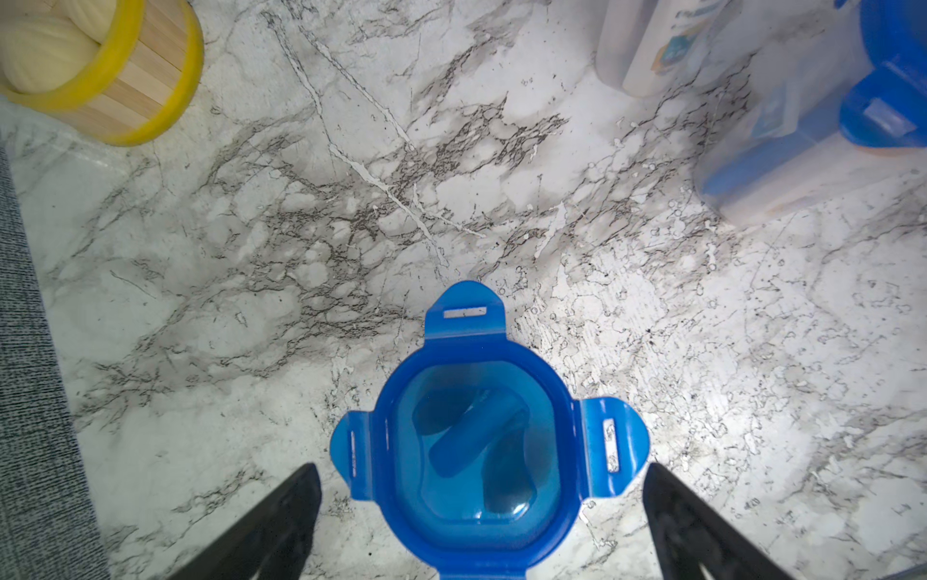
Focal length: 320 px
the basket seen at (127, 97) left/right of gripper - Left
the basket ahead of fingertips along the tool axis - 26.3 cm
TCP vertical move in camera frame for the basket - Up
the blue lid seen at (478, 457) along-axis distance ahead of gripper - 2.0 cm
